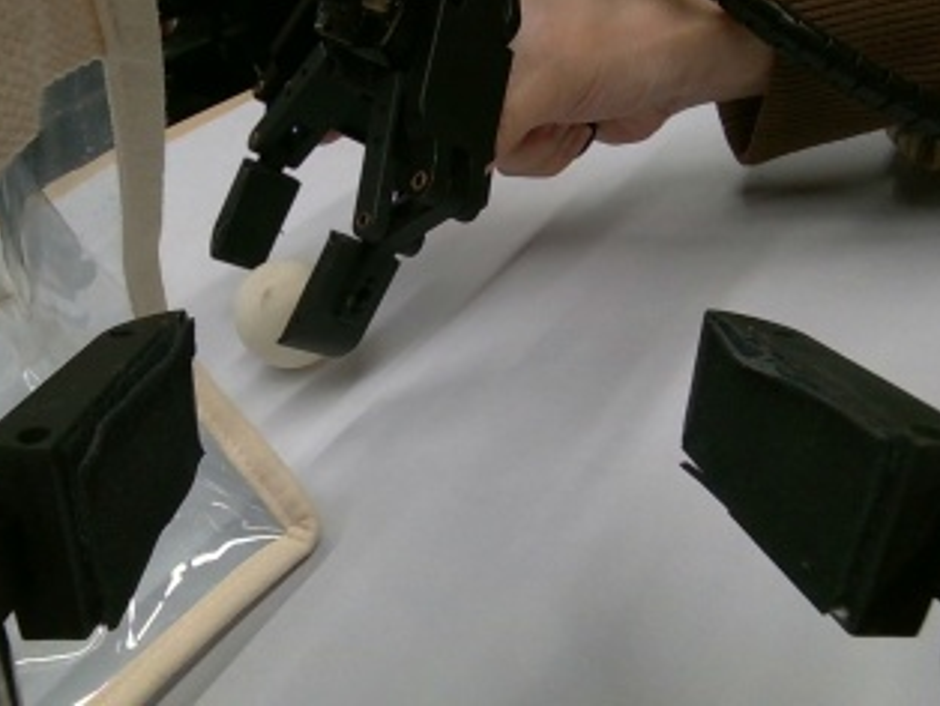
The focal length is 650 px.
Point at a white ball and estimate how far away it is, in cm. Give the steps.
Pixel: (273, 288)
Edges: (268, 265), (281, 366)
Span in pixels = √((281 - 268)² + (366 - 265)²) = 102 px
Physical span ≈ 3.6 cm
Depth = focal length · physical span / span in pixels = 650 · 3.6 / 102 = 22.9 cm
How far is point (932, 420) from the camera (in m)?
0.069
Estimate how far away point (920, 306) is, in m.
0.223
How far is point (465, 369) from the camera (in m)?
0.232
